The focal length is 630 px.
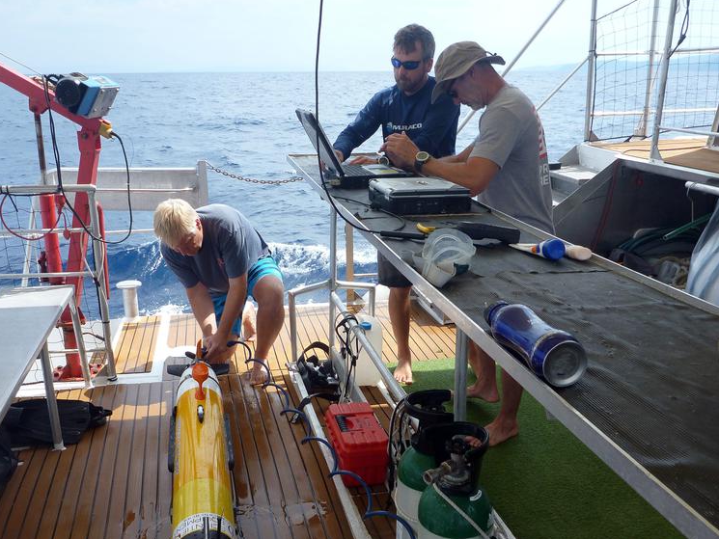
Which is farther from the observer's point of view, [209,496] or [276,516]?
[276,516]

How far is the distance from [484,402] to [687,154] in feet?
7.36

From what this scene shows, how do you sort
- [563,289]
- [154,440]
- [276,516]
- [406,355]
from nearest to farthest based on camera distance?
[563,289]
[276,516]
[154,440]
[406,355]

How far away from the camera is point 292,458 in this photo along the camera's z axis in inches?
120

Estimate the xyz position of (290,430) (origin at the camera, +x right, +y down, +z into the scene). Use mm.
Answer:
(-366, 847, 3291)

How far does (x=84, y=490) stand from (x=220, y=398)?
725 mm

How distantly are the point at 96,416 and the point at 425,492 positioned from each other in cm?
223

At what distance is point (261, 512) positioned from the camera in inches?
104

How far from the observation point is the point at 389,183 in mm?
2563

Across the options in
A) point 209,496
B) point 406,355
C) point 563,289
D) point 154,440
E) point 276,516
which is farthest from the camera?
point 406,355

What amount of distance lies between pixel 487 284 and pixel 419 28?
80.6 inches

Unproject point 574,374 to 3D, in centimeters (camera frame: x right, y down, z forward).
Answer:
(43, 21, 128)

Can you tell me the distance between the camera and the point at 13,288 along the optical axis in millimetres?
3284

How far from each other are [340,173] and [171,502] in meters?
1.66

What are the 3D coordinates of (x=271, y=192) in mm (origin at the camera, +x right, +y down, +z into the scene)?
(-2476, -2174, 17609)

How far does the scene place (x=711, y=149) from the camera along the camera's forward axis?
4380 millimetres

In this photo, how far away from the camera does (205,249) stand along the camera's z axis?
3644 millimetres

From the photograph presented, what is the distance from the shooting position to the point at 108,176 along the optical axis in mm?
5598

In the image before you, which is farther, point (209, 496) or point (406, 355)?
point (406, 355)

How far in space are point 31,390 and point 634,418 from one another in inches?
138

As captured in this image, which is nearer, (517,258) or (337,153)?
(517,258)

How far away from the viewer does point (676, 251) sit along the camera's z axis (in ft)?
13.6

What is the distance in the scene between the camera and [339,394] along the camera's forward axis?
3550 mm
